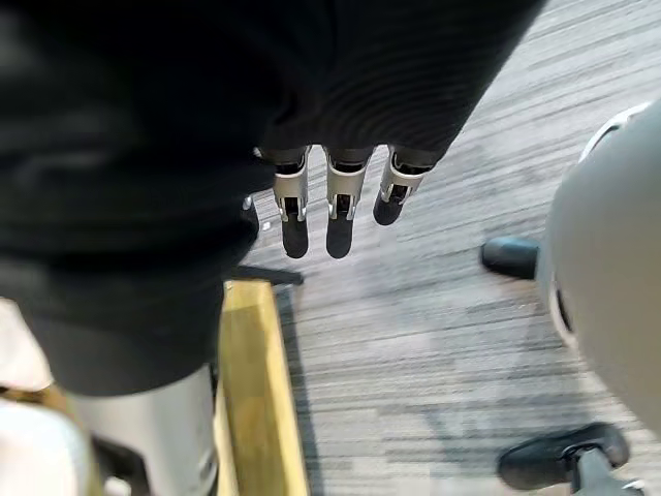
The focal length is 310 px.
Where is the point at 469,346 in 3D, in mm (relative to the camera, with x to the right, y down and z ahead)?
(251, 145, 531)

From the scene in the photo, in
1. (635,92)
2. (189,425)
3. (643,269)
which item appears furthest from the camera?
(635,92)

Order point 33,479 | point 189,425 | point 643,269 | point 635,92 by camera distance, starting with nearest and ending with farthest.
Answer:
point 189,425, point 643,269, point 33,479, point 635,92

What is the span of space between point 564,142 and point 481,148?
11.8 cm

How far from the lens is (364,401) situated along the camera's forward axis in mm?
601

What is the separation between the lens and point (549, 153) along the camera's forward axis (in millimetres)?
495

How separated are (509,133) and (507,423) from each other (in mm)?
475

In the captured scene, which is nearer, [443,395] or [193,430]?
[193,430]

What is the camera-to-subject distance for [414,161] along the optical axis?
103 millimetres

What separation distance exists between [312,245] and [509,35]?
60.9 centimetres

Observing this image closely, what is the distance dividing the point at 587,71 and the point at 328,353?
2.135ft

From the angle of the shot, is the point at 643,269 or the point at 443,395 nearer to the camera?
the point at 643,269

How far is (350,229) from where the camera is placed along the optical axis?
0.17 meters

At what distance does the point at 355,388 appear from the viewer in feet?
2.00

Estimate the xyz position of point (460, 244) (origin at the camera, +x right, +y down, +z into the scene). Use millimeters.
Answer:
(241, -30, 543)

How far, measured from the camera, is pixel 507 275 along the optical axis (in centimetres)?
51.4

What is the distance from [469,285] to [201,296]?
553mm

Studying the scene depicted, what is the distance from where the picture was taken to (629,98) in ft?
1.50

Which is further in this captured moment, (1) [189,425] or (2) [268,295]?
(2) [268,295]

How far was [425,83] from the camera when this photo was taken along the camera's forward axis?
0.06m

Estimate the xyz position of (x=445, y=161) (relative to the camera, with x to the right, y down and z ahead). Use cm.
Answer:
(22.1, -17.9, 55.8)

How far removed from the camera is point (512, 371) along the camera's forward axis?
1.653 ft

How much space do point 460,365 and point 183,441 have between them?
1.840 feet
